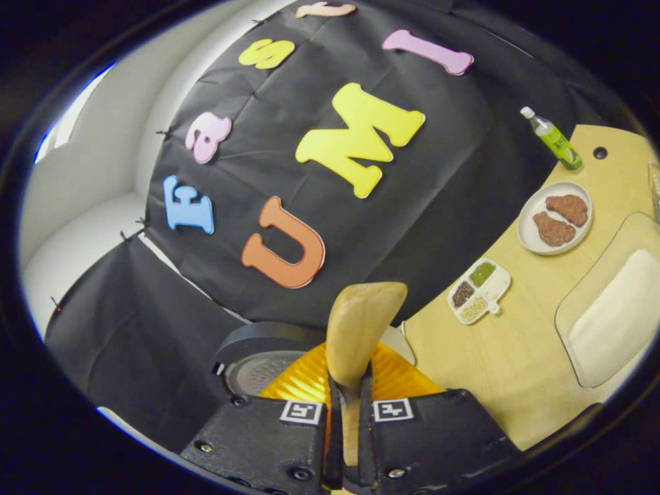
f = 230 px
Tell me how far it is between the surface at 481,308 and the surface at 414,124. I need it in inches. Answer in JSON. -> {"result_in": 22.7}
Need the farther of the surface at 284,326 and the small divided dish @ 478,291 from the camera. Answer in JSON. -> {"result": "small divided dish @ 478,291"}
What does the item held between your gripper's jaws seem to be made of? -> Light-coloured wood
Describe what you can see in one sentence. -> A fisheye view past a black gripper holding a wooden-looking piece shows a pale table with a bottle, a plate of brown food and a divided dish, beside a black cloth decorated with big colourful letters.
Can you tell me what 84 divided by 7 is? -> 84 divided by 7 is 12.
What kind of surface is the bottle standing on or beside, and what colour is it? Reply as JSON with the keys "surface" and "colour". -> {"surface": "table", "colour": "light wood"}
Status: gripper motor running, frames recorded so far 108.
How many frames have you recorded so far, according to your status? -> I have recorded 108 frames so far.
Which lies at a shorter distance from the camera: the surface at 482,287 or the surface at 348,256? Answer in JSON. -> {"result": "surface at 482,287"}
